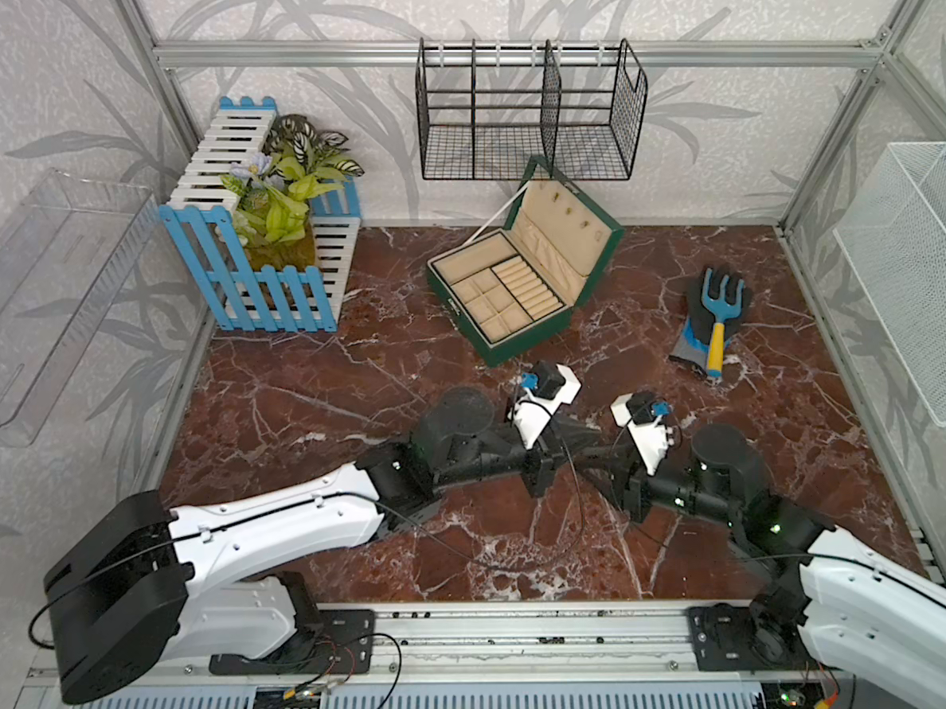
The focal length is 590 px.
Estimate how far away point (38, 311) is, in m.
0.75
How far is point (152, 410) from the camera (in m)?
1.00
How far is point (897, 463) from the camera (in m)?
0.95
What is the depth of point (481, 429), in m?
0.56
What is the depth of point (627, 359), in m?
1.03
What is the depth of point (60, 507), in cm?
78.5
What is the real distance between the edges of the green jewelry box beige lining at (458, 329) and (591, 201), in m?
0.31
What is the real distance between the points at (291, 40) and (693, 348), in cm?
85.9
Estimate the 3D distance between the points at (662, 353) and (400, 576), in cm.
55.7
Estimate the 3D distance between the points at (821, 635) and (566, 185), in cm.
69.5
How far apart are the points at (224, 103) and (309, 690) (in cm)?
91.5
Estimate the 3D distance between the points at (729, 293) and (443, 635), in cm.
74.4
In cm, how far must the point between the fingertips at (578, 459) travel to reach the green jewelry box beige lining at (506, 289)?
36.2
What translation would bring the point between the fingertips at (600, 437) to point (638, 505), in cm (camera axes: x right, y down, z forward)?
4.3, 8.0, -0.2
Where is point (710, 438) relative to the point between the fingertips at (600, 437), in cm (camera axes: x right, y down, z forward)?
10.9, -1.3, -5.4
